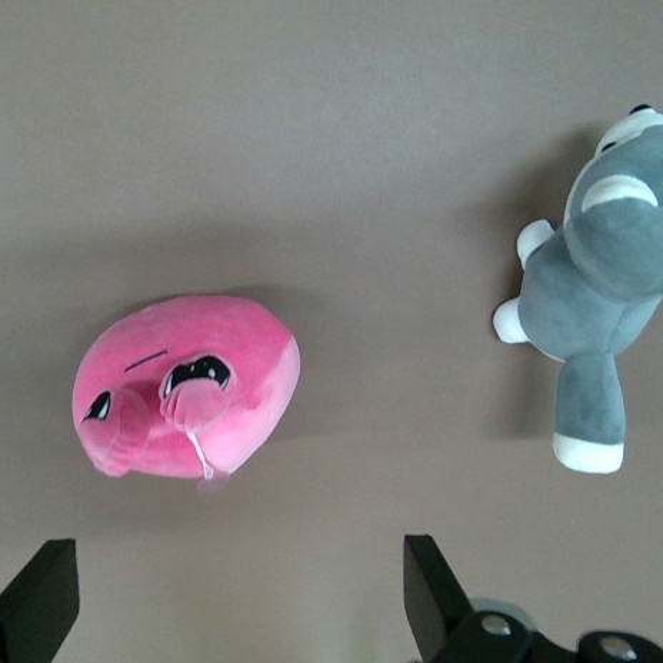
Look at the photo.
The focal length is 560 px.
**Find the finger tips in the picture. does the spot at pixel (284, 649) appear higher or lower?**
The spot at pixel (284, 649) is lower in the picture.

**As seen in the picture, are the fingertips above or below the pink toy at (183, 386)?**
In the picture, the fingertips are below the pink toy at (183, 386).

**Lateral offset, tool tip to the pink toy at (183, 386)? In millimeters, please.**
It's 45 millimeters left.

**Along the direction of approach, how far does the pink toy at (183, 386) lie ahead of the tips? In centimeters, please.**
17.9 centimeters forward.

